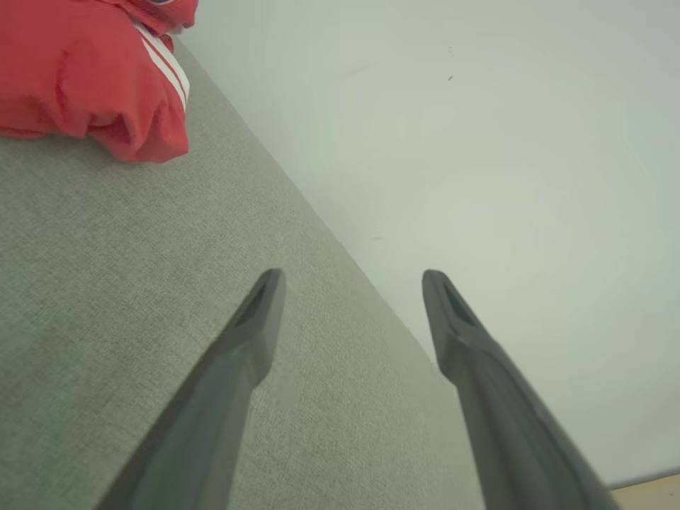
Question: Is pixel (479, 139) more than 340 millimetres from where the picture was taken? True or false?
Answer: true

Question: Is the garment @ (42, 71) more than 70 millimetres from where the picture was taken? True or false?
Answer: true

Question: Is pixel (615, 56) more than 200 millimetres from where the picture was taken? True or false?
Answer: true

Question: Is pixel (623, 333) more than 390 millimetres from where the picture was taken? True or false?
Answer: true

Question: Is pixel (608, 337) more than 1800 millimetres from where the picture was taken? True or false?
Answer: false

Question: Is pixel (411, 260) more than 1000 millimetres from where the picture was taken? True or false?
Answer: false

